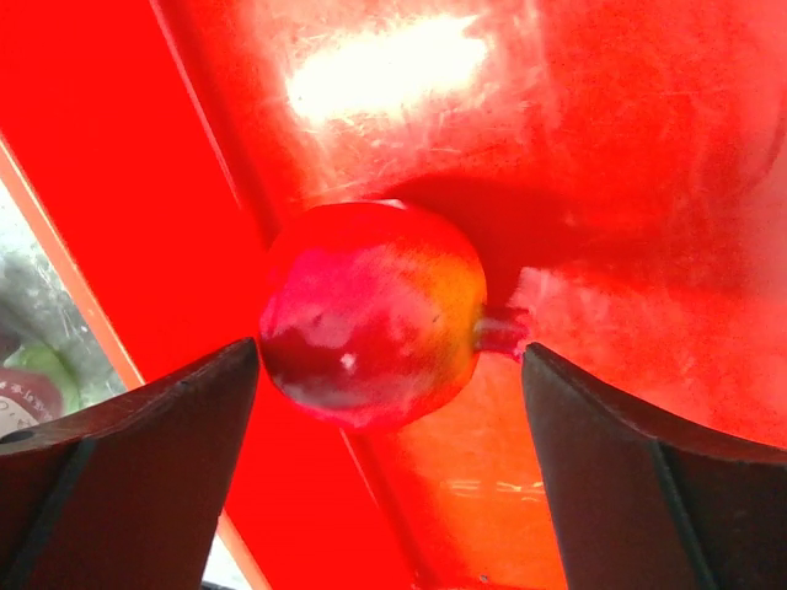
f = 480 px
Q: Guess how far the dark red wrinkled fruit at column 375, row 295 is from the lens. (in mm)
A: around 131 millimetres
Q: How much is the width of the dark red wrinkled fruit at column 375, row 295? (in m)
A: around 0.062 metres
